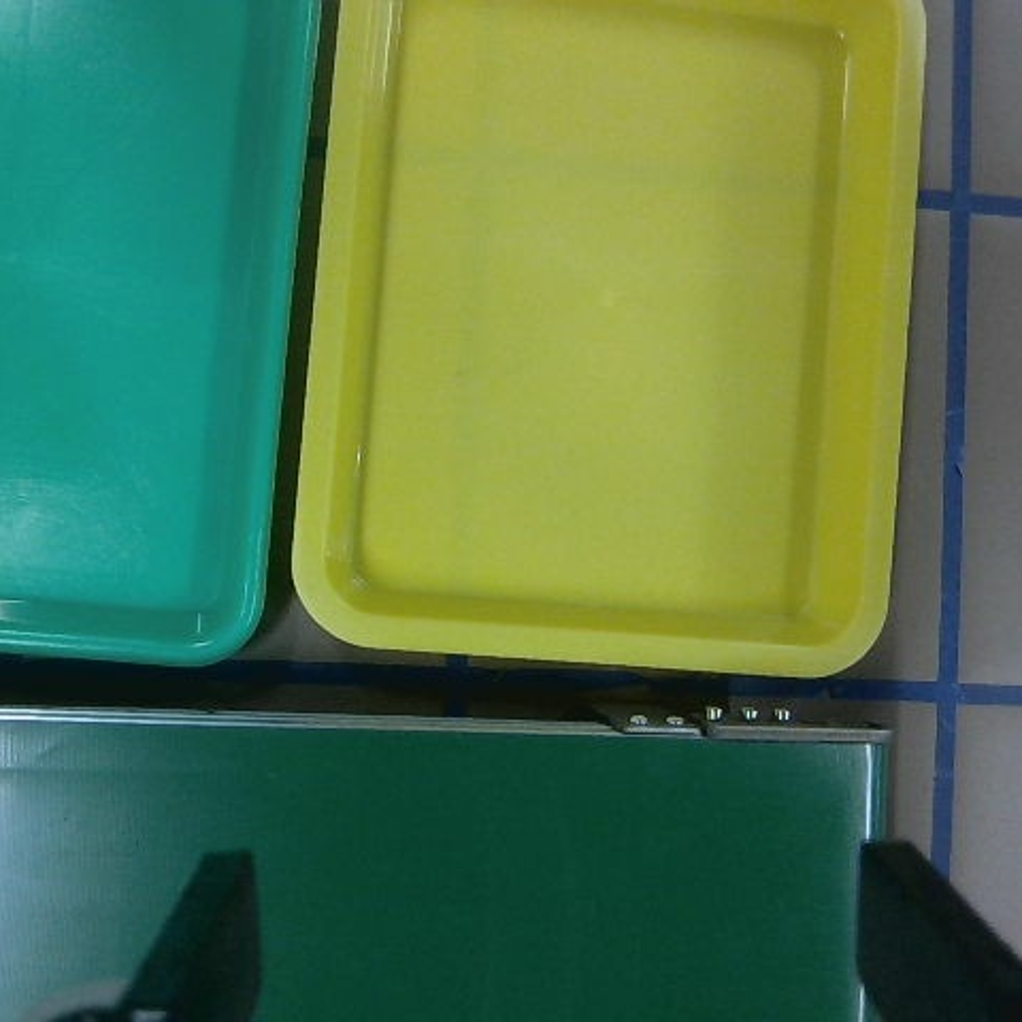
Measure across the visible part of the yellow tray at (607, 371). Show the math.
Actual span ≈ 26.0 cm
Edge pixels: (319, 303), (903, 341)
Span in the image = √((903 - 319)² + (341 - 303)²) = 585 px
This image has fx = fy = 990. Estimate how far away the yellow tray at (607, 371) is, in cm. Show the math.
Depth = focal length × actual span / span in the image = 990 × 26.0 / 585 = 44.0 cm
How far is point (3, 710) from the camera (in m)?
0.367
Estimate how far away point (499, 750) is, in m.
0.384
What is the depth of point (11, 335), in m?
0.430
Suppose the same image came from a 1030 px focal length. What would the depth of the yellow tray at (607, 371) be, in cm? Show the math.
Depth = focal length × actual span / span in the image = 1030 × 26.0 / 585 = 45.8 cm
